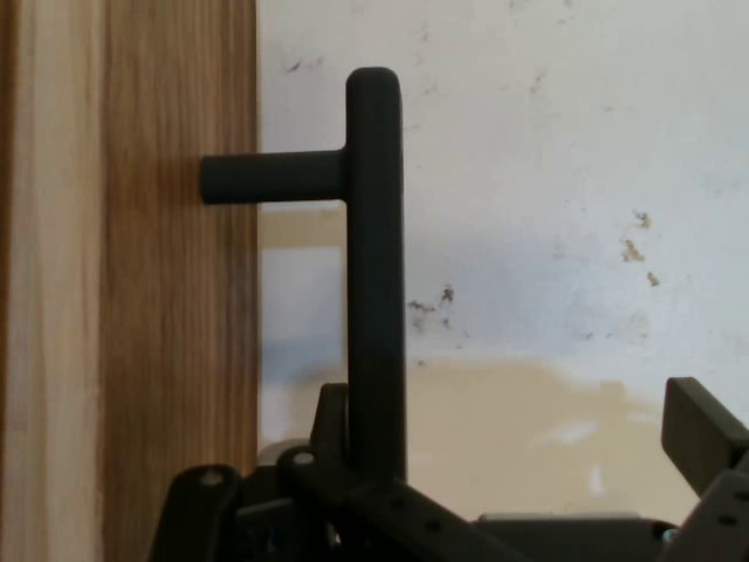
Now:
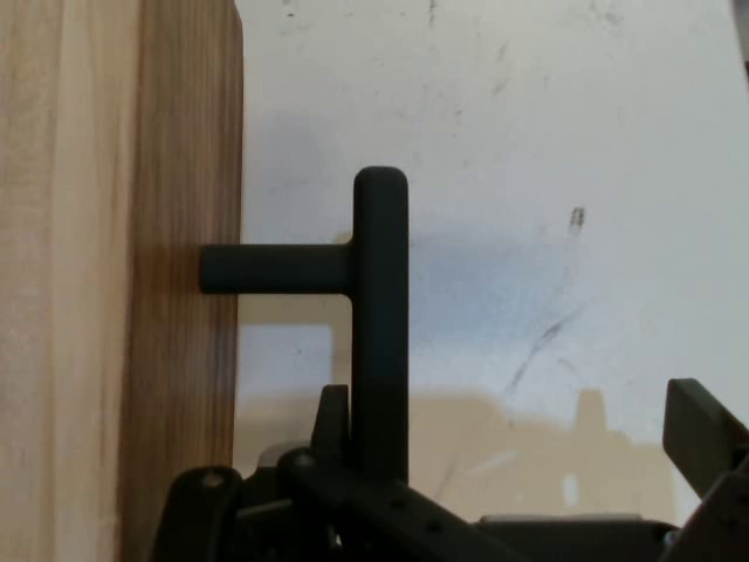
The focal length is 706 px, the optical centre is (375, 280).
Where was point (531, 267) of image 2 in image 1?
out of view
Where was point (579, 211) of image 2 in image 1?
out of view
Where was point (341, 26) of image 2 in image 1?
out of view
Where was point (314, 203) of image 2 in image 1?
out of view
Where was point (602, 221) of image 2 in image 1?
out of view
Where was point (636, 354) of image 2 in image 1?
out of view
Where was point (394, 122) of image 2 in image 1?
out of view
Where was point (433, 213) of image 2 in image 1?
out of view
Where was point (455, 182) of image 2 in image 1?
out of view
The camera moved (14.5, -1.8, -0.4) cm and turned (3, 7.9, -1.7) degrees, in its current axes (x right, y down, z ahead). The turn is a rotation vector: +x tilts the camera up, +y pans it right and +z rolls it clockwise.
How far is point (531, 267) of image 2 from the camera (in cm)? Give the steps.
Match in image 1: out of view, so can't triangulate
Depth ≈ 25.8 cm
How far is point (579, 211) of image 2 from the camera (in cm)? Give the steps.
Match in image 1: out of view, so can't triangulate
Depth ≈ 26.0 cm
